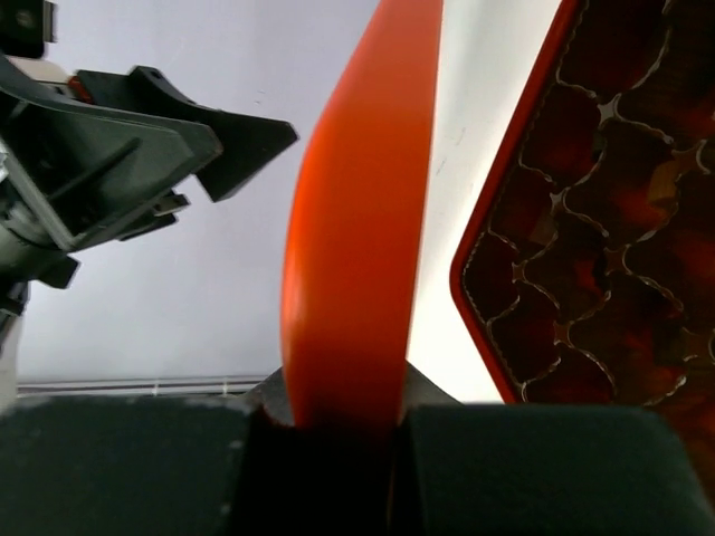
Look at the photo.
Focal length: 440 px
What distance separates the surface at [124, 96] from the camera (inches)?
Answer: 10.8 inches
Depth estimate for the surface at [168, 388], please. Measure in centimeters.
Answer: 86.6 centimeters
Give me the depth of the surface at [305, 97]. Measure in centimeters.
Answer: 58.4 centimeters
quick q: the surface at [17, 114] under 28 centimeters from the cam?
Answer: yes
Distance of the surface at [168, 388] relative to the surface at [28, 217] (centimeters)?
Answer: 70.0 centimeters
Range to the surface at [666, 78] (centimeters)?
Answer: 16.1 centimeters
